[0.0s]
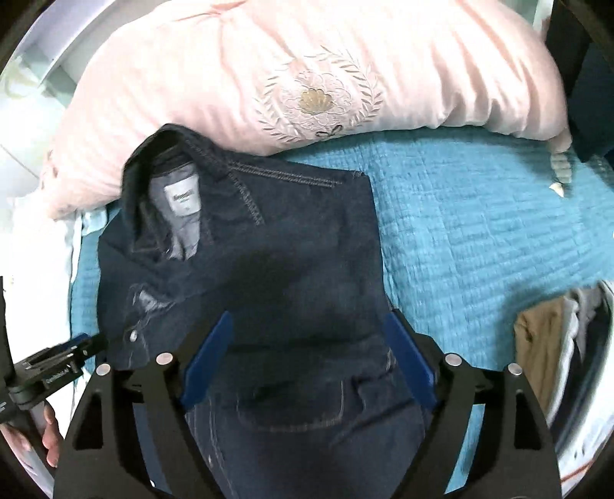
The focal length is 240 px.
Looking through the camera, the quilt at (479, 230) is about 214 mm away.
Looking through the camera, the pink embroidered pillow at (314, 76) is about 188 mm away.
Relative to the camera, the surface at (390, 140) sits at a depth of 259 mm.
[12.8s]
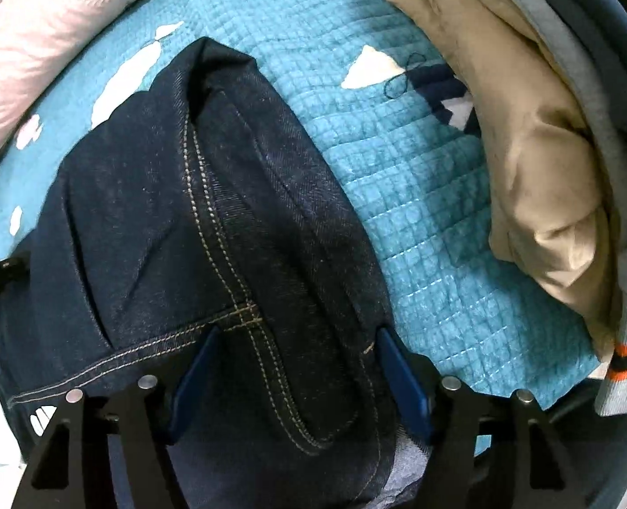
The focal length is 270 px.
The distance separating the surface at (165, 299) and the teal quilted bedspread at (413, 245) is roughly 121 mm.
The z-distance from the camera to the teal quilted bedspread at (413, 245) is 120 mm.
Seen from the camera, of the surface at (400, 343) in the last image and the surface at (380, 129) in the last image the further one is the surface at (380, 129) in the last image.
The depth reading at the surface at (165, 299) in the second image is 119 mm.
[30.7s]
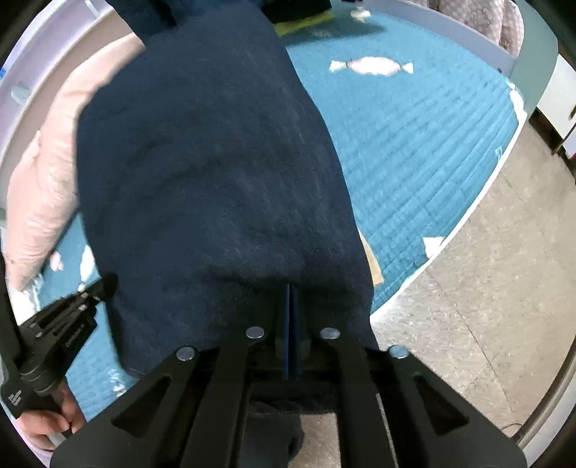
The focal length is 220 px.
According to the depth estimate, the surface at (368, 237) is 241 mm from the camera.
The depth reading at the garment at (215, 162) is 150 mm.
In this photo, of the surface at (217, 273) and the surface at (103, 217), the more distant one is the surface at (103, 217).
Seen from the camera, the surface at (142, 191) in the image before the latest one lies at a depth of 126 mm.
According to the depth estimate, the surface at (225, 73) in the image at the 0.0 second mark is 182 mm from the camera.
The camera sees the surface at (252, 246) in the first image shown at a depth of 252 mm.
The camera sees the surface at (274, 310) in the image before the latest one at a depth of 116 mm.
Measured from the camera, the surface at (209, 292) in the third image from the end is 248 mm away.
